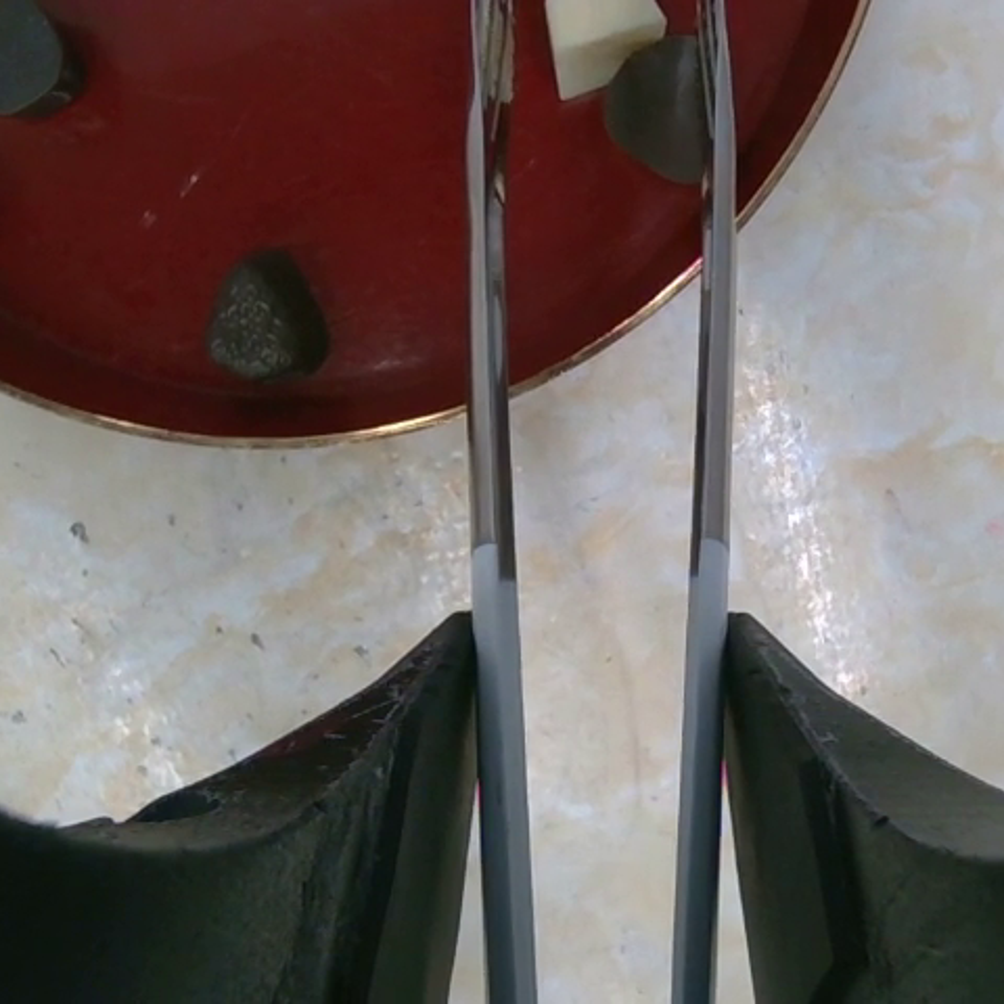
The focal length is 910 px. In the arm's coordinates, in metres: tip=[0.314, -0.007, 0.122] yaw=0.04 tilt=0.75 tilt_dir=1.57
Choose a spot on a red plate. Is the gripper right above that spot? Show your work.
Red plate: at (243, 147)
Where the gripper would land: (598, 534)
Offset right in the image ≈ -0.091 m
Offset up in the image ≈ 0.102 m
Image right, in the arm's axes = (cos(yaw), sin(yaw)) = (cos(0.04), sin(0.04)) = (0.999, 0.040)
Image up, in the arm's axes = (-sin(yaw), cos(yaw)) = (-0.040, 0.999)
Move = offset right × image right + offset up × image up = -0.091 × (0.999, 0.040) + 0.102 × (-0.040, 0.999) = (-0.095, 0.098) m
Target = tip + move = (0.314, -0.007) + (-0.095, 0.098) = (0.219, 0.091) m
Distance to move = √((-0.095)² + 0.098²) = 0.136 m
Lined up (within 0.02 m)? 0.136 ≥ 0.02, so no
